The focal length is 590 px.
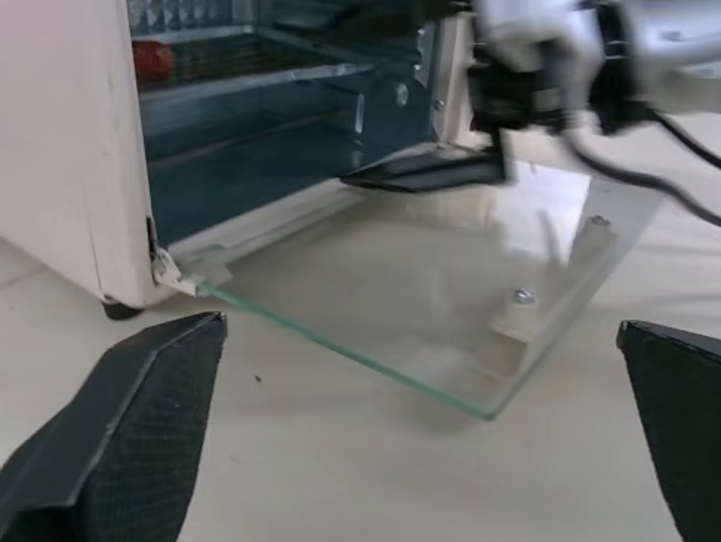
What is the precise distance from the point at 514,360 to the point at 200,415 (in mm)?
176

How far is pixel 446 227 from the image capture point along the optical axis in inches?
13.79

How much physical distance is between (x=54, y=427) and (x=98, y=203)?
18.7cm

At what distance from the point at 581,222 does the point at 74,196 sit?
280 millimetres

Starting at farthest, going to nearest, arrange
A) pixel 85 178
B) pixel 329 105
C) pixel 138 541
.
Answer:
1. pixel 329 105
2. pixel 85 178
3. pixel 138 541

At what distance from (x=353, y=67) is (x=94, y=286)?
251 mm

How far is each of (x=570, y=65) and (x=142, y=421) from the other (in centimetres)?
24.5

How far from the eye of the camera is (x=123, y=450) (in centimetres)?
6.3

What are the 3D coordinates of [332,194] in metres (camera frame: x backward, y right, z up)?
(-0.297, -0.014, 0.038)

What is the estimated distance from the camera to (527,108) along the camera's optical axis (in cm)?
27.3

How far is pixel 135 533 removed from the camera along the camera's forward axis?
0.07 m

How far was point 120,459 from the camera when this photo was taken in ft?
0.20

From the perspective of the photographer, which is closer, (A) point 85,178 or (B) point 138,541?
(B) point 138,541

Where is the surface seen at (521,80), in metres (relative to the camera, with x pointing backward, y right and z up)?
(-0.265, 0.073, 0.086)

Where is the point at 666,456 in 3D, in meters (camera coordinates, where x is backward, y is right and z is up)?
(-0.082, 0.045, -0.027)

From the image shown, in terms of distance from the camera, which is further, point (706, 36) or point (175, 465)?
point (706, 36)

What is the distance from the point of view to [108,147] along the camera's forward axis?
0.710 ft

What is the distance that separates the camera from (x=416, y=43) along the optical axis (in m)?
0.41

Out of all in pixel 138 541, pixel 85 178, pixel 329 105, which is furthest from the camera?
pixel 329 105

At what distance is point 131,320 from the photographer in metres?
0.27

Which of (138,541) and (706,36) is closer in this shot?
(138,541)

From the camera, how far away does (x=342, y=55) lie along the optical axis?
445mm
